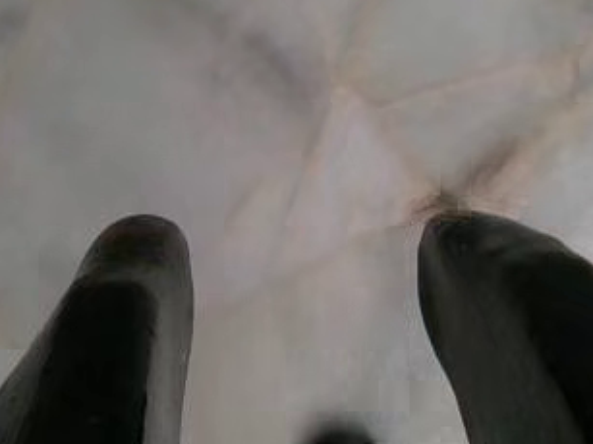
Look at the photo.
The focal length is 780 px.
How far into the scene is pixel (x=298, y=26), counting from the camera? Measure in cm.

72 centimetres

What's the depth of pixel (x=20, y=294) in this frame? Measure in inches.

27 inches

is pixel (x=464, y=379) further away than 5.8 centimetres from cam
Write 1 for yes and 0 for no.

1

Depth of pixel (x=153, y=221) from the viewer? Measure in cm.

10 centimetres

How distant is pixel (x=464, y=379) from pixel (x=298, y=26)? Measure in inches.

26 inches

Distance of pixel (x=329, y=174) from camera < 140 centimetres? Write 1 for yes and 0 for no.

1

